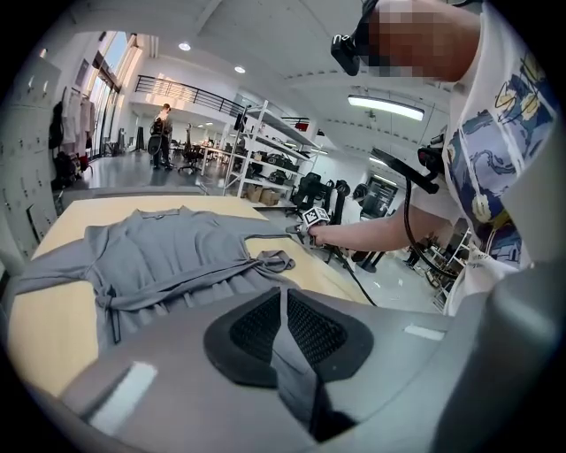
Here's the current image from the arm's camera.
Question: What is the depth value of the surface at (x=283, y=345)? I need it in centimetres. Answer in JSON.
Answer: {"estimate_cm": 20.7}

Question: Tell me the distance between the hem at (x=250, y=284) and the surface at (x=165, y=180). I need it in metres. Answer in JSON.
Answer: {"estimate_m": 3.015}

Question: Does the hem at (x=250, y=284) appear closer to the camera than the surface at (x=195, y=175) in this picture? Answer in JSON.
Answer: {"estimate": true}

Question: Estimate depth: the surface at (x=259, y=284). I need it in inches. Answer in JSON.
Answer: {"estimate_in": 13.0}

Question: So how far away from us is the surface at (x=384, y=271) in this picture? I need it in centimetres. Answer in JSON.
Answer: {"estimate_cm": 226.3}

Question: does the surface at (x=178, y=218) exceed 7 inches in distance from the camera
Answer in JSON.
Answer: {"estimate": true}

